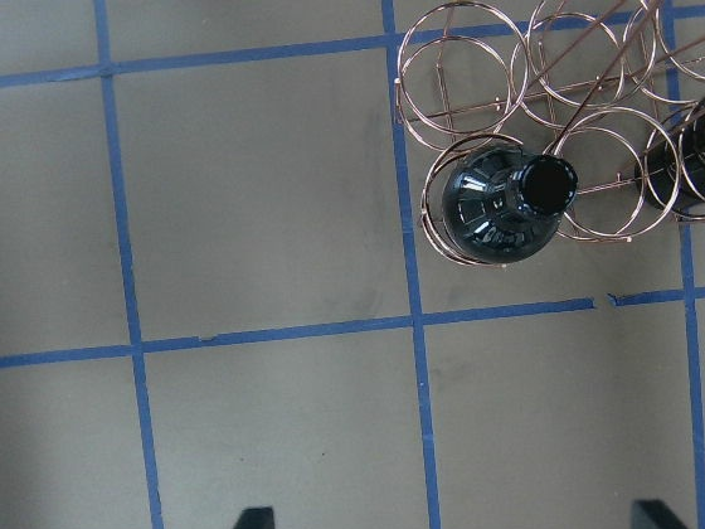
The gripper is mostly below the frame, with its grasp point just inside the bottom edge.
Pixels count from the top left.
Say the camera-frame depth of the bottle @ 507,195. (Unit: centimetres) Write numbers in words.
Twenty-seven centimetres
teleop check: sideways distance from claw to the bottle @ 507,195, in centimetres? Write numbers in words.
Right three centimetres
